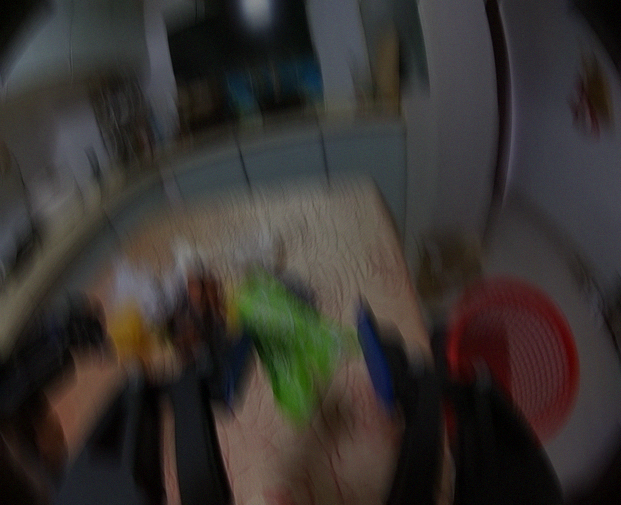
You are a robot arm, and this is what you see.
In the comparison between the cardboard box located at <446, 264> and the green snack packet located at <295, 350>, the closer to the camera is the green snack packet.
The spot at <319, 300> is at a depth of 28 cm.
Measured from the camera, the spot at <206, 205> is 57 cm away.
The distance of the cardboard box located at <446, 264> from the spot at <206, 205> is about 92 cm.
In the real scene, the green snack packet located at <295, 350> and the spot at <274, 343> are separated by 1 cm, point to point.
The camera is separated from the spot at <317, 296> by 29 cm.
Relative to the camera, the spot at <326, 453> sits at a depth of 15 cm.
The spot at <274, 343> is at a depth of 10 cm.
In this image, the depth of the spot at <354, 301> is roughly 27 cm.
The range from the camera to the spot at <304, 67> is 114 cm.
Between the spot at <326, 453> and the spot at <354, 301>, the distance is 17 cm.
